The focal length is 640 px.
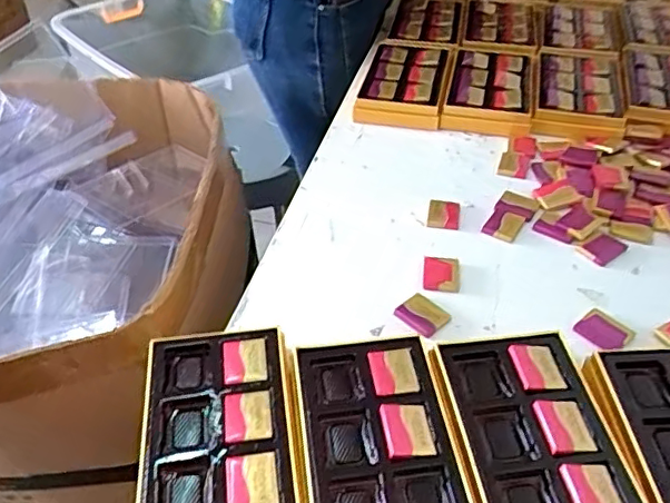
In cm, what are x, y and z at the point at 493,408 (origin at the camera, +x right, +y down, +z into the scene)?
(11.2, 11.1, 45.3)

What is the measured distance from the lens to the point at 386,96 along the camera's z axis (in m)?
0.812

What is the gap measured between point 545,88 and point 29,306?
2.207 feet

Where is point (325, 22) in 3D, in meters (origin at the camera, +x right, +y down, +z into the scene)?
(-0.014, -0.330, 0.923)

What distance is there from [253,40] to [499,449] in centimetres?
74.2

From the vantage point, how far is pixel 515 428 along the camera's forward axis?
1.452 feet

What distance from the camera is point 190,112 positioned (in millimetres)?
917

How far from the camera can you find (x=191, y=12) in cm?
235.7

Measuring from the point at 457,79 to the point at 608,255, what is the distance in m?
0.312

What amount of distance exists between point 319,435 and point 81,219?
0.536 m

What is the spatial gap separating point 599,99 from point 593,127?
5.5cm

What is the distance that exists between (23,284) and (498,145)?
58.5 cm

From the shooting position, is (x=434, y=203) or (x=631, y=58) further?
(x=631, y=58)

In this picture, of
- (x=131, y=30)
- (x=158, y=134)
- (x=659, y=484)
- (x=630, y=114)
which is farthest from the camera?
(x=131, y=30)

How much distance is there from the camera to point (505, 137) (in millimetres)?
767

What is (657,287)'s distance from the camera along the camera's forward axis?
22.81 inches

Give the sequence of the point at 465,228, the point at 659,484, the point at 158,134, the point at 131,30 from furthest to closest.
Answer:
the point at 131,30, the point at 158,134, the point at 465,228, the point at 659,484

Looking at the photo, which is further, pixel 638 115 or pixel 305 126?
pixel 305 126

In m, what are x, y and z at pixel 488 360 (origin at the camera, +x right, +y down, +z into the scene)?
(0.116, 0.082, 0.484)

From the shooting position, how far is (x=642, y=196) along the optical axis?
2.201ft

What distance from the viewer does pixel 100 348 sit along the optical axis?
1.856ft

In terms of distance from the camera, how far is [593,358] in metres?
0.489

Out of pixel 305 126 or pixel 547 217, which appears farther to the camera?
pixel 305 126
